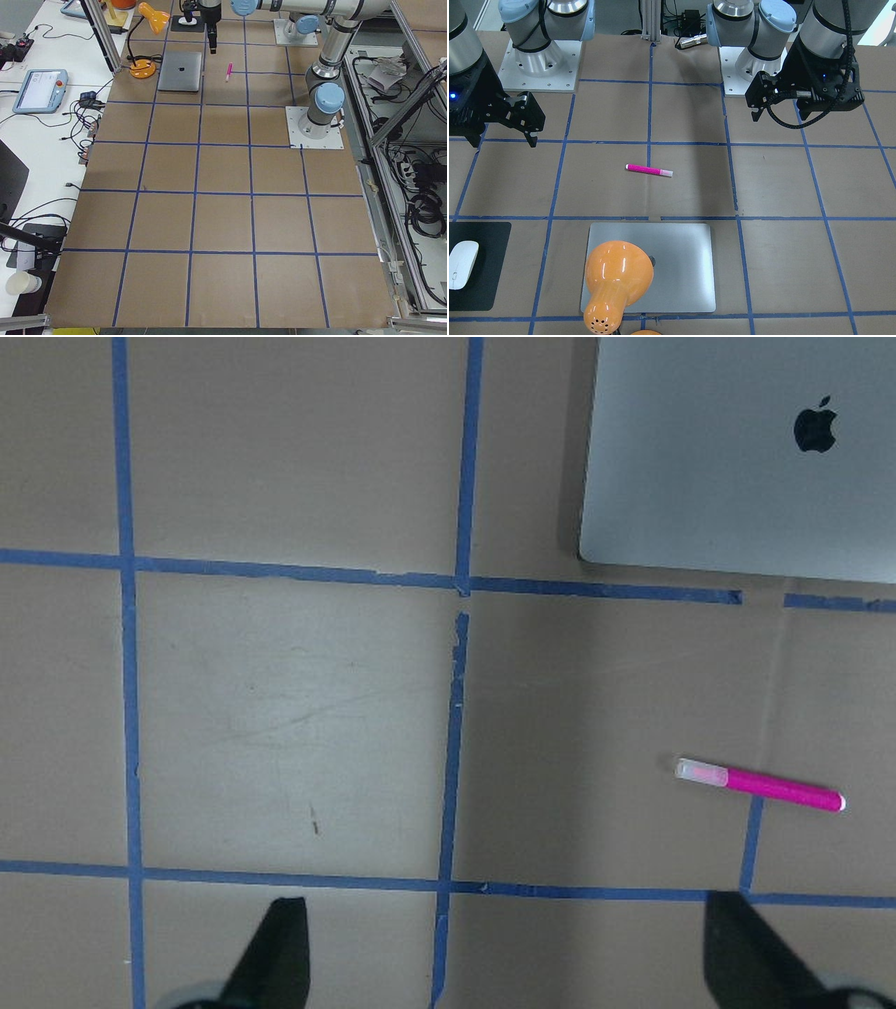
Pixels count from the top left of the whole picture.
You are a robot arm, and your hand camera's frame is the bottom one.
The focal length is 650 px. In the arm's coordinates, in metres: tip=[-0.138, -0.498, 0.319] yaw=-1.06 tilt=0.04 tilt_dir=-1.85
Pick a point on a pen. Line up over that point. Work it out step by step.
Pen: pixel (759, 783)
Going straight down, the gripper lands at: (458, 691)
Gap right in the picture ≈ 0.224 m
Gap up in the picture ≈ -0.073 m
Picture right, in the arm's axes = (cos(yaw), sin(yaw)) = (cos(-1.06), sin(-1.06)) = (0.489, -0.872)
Picture up, in the arm's axes = (-sin(yaw), cos(yaw)) = (0.872, 0.489)
Move = gap right * picture right + gap up * picture up = 0.224 * (0.489, -0.872) + (-0.073) * (0.872, 0.489) = (0.046, -0.231) m
Goal = tip + move = (-0.138, -0.498) + (0.046, -0.231) = (-0.092, -0.729) m
Length of the move = sqrt(0.046^2 + (-0.231)^2) = 0.236 m
Lined up to begin with (within 0.02 m)? 0.236 >= 0.02, so no
